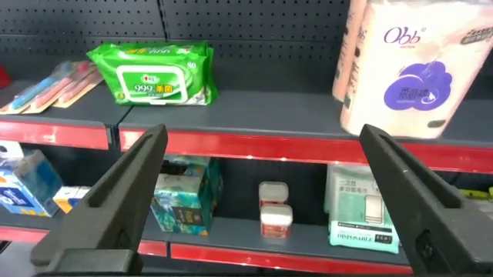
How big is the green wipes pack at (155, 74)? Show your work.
Physical span ≈ 18.9 cm
Opposite edges: (102, 75), (210, 73)
Apparent span = √((210 - 102)² + (75 - 73)²) = 108 px
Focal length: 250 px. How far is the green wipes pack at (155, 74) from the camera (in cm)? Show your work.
Distance = focal length × physical span / apparent span = 250 × 18.9 / 108 = 43.8 cm
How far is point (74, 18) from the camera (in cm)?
61.3
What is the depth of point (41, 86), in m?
0.510
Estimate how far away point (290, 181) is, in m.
0.833
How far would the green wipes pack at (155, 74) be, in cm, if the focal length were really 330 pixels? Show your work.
Distance = focal length × physical span / apparent span = 330 × 18.9 / 108 = 57.7 cm
